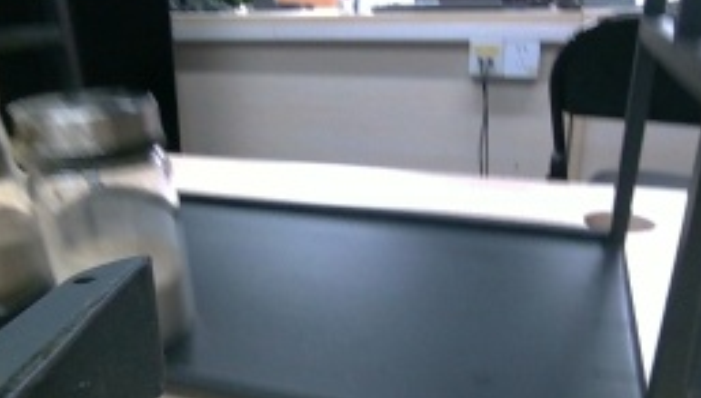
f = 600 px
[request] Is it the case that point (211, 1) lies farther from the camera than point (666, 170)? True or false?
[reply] True
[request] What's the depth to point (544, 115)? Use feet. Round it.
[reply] 6 feet
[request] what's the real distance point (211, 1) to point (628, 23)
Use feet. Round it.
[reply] 5 feet
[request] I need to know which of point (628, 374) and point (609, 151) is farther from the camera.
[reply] Point (609, 151)
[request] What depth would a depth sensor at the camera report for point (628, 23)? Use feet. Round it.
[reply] 3 feet
